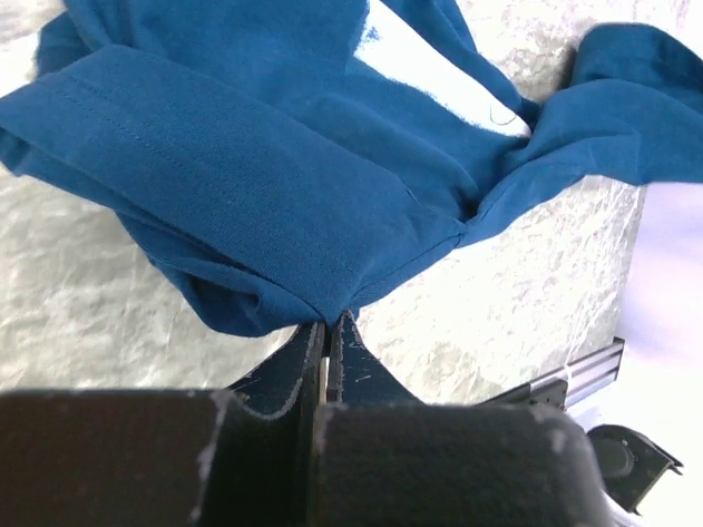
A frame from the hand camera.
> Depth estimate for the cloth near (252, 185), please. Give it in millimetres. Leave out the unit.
173
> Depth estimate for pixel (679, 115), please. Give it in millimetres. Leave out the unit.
349
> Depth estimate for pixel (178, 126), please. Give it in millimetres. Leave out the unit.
171
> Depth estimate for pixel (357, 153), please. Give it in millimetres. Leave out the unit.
255
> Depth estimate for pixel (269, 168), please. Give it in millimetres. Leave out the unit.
181
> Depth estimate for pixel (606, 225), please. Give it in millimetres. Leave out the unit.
554
